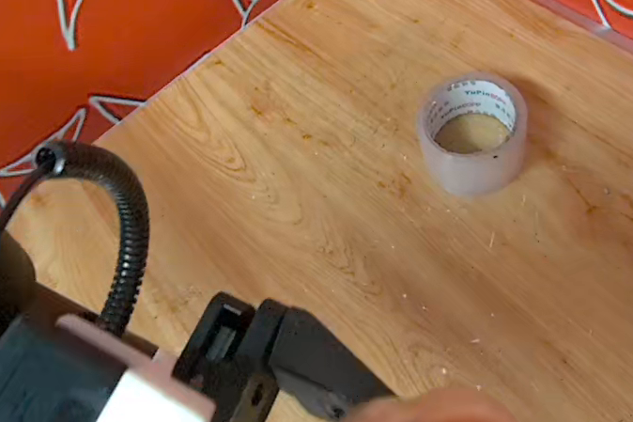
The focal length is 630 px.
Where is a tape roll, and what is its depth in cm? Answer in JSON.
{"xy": [474, 171], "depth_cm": 52.3}
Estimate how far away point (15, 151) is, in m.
0.683
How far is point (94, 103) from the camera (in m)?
0.720
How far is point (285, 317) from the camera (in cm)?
22.4
